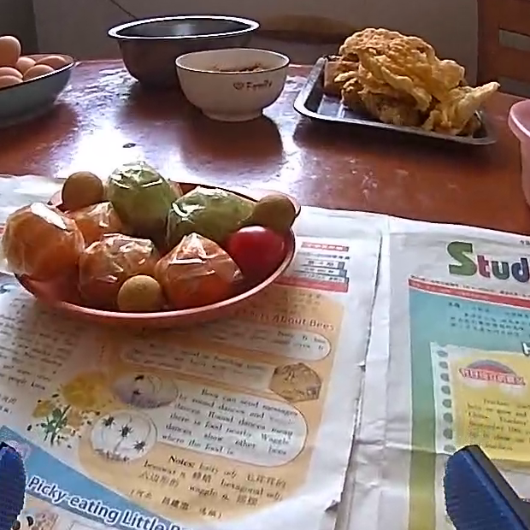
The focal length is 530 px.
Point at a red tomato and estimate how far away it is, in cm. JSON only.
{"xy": [261, 249], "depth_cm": 26.4}
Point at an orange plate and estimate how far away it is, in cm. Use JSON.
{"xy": [61, 295], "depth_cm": 26.0}
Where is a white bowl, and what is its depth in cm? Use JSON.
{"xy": [237, 83], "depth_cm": 45.6}
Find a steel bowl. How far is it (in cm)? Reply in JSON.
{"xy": [151, 44], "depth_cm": 54.2}
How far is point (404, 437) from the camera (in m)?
0.211
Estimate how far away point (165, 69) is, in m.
0.568
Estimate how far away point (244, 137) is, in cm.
47.2
